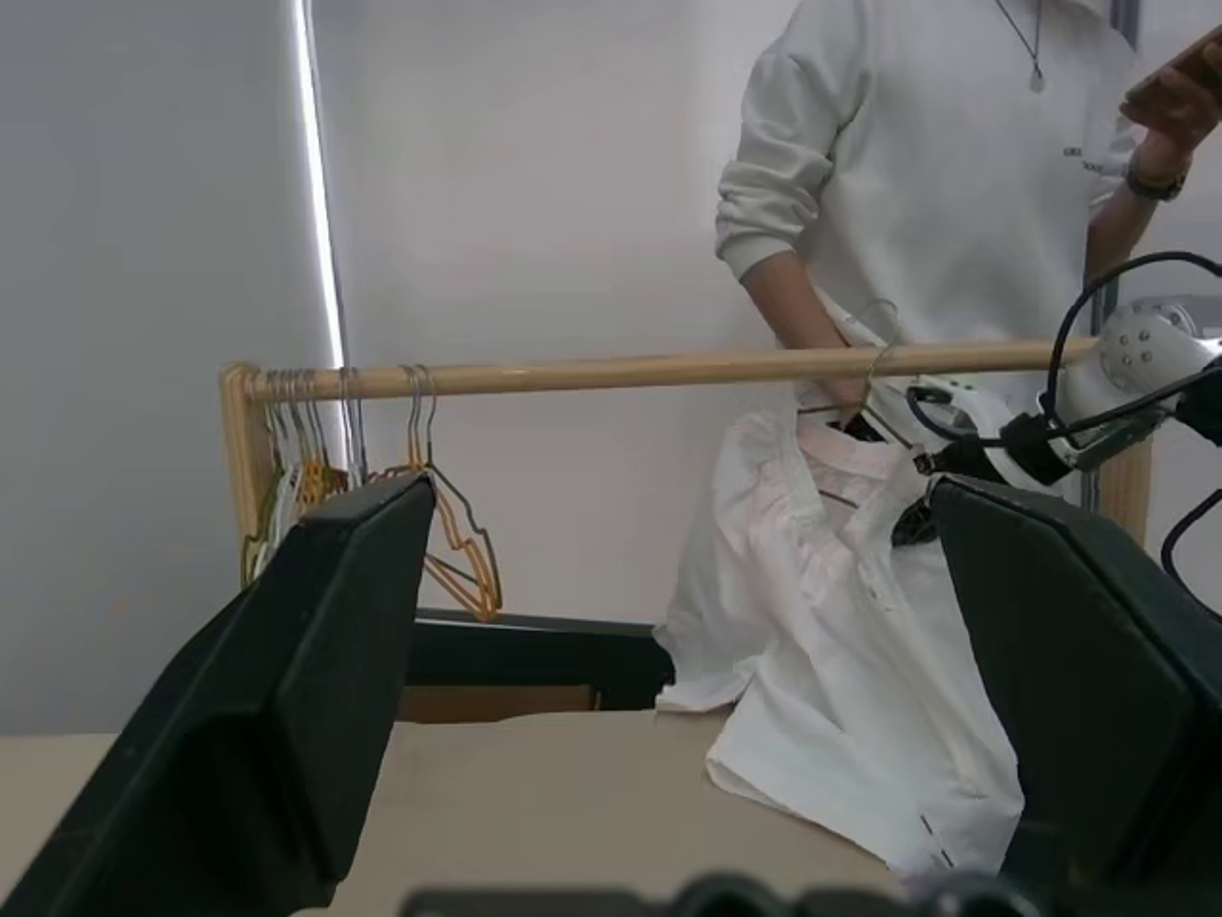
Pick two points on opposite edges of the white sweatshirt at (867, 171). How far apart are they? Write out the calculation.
Real size ~ 46.6 cm
Edges: (724, 171), (1121, 171)
Size in the image = 1121 - 724 = 397 px
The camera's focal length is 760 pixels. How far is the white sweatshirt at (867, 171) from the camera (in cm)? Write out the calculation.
Depth = focal length * real size / size in the image = 760 * 46.6 / 397 = 89.2 cm
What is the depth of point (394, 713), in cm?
9.0
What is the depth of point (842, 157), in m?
0.86
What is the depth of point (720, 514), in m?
0.72
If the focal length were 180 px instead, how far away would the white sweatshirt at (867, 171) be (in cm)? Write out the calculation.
Depth = focal length * real size / size in the image = 180 * 46.6 / 397 = 21.1 cm
